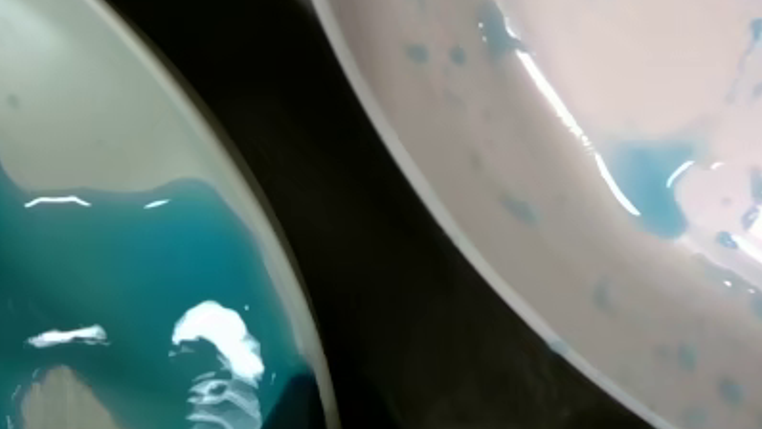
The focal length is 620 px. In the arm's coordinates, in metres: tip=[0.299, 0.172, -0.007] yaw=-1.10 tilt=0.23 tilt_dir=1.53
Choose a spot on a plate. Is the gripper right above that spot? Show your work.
Plate: at (632, 12)
Going straight down, the gripper lands at: (330, 403)
Offset right in the image ≈ 0.033 m
Offset up in the image ≈ 0.058 m
Image right, in the arm's axes = (cos(yaw), sin(yaw)) = (cos(-1.10), sin(-1.10)) = (0.454, -0.891)
Image up, in the arm's axes = (-sin(yaw), cos(yaw)) = (0.891, 0.454)
Move = offset right * image right + offset up * image up = 0.033 * (0.454, -0.891) + 0.058 * (0.891, 0.454) = (0.067, -0.003) m
New position = tip + move = (0.299, 0.172) + (0.067, -0.003) = (0.366, 0.169) m
Distance to move = sqrt(0.067^2 + (-0.003)^2) = 0.067 m
Lined up (within 0.02 m)? 0.067 >= 0.02, so no
